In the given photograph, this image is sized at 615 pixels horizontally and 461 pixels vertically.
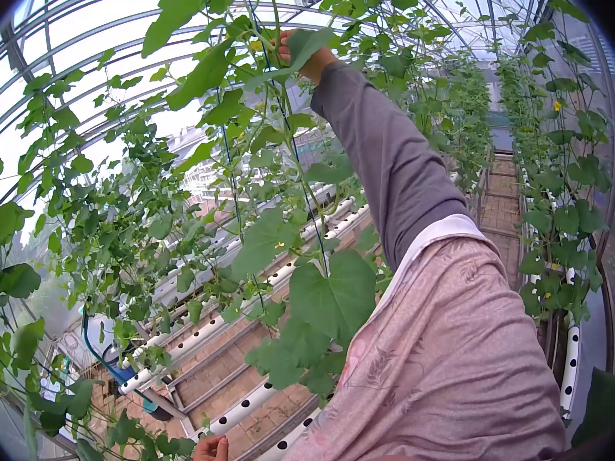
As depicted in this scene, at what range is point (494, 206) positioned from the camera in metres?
2.227

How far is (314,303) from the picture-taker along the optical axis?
1.217 feet

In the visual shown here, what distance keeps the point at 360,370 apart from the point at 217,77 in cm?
49.8

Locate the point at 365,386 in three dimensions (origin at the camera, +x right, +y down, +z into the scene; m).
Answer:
(0.051, 0.133, 0.167)

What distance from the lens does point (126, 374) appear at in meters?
1.018

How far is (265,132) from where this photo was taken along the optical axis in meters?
0.449

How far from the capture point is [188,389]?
57.71 inches

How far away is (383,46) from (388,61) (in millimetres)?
136

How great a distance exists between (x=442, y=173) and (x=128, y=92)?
135.4cm

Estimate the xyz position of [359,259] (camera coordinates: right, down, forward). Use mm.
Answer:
(85, 47, 382)

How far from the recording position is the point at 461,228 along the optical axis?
172 millimetres

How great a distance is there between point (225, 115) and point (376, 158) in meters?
0.309

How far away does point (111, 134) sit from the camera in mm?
812

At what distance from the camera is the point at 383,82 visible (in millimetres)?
776

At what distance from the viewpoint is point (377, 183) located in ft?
0.797

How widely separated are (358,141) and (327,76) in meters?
0.114

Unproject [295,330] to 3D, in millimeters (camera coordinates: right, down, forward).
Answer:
(-23, 205, 455)
